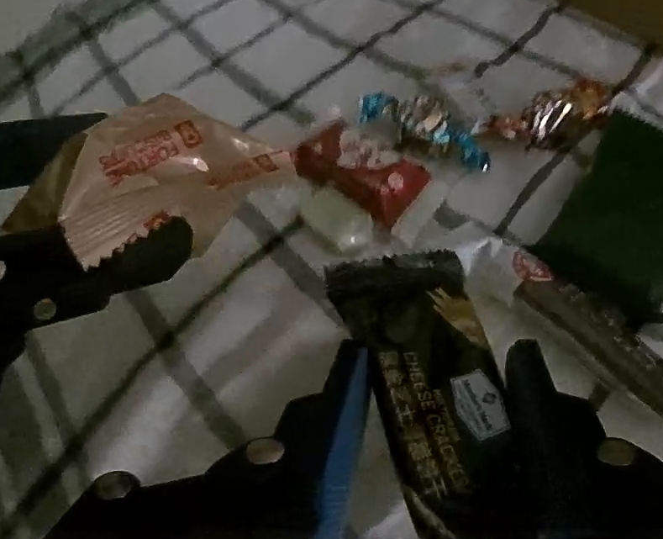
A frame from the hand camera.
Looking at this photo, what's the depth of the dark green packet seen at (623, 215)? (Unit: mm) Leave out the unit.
154
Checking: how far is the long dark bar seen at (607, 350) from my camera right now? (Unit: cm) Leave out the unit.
13.1
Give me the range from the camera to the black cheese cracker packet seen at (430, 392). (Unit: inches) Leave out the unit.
4.1
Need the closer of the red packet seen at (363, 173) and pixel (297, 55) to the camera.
red packet seen at (363, 173)
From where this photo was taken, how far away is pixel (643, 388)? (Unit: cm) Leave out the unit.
12.4
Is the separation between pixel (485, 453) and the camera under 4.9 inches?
yes
